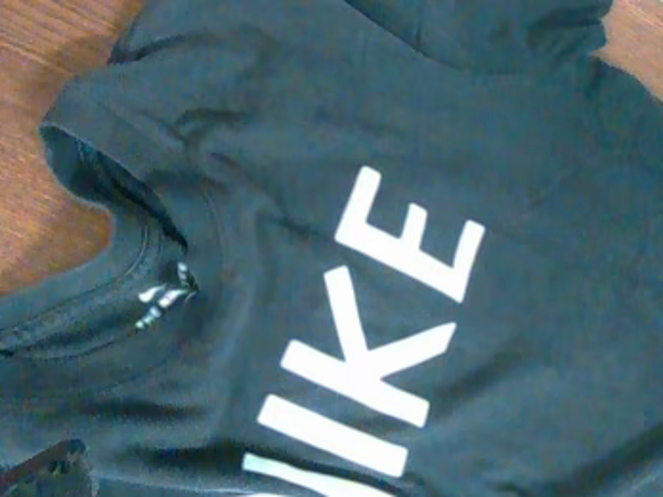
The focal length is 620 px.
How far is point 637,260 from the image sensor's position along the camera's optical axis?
15.20 inches

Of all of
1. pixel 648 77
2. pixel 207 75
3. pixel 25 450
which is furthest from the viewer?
pixel 648 77

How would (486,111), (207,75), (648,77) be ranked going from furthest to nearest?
(648,77) → (486,111) → (207,75)

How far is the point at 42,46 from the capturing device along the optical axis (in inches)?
12.64

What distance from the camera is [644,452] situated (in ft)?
1.204

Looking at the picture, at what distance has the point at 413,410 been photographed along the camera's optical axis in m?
0.335

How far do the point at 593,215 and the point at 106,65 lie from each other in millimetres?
294

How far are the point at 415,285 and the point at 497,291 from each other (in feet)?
0.175

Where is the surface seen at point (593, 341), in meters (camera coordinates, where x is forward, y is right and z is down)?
(0.370, 0.163, 0.058)

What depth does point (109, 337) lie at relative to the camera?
30.2cm

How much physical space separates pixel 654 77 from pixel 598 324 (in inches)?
7.27

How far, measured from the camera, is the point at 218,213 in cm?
31.7

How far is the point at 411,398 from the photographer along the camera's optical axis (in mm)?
336

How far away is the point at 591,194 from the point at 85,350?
0.303m

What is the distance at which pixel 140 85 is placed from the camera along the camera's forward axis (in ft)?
1.041

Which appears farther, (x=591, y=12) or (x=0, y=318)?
(x=591, y=12)

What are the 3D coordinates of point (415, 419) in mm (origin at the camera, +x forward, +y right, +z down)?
(335, 46, 93)

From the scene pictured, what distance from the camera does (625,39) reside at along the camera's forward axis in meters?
0.415

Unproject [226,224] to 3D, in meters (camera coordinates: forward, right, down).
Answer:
(0.316, -0.051, -0.012)

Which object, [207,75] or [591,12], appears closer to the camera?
[207,75]

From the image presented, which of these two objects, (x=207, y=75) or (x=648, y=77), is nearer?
(x=207, y=75)

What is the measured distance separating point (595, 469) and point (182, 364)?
0.248m

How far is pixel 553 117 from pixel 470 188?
3.01 inches
